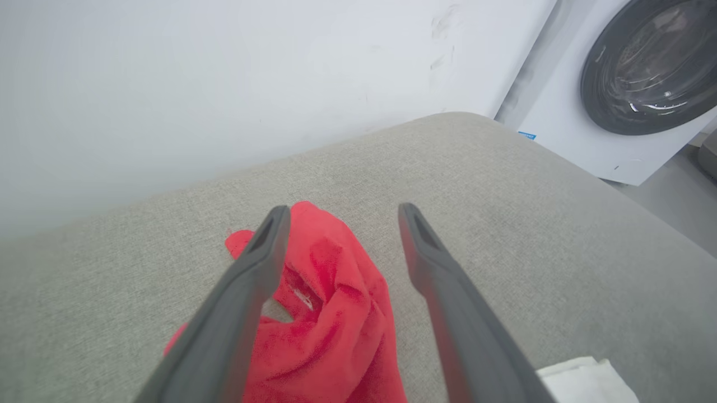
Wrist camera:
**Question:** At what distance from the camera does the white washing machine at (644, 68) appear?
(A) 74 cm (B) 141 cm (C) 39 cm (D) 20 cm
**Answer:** (A) 74 cm

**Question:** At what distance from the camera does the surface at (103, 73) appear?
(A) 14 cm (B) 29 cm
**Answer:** (B) 29 cm

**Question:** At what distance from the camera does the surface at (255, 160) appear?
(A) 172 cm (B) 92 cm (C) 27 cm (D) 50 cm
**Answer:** (D) 50 cm

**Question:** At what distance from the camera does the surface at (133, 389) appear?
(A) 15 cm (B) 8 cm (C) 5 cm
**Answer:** (A) 15 cm

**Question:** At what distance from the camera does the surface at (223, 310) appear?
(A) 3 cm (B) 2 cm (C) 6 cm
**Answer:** (C) 6 cm

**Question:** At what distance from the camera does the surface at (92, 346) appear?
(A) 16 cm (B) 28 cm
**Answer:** (A) 16 cm

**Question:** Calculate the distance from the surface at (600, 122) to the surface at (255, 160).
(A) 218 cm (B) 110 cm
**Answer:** (B) 110 cm

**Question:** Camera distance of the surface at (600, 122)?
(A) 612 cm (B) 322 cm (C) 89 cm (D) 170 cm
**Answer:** (C) 89 cm

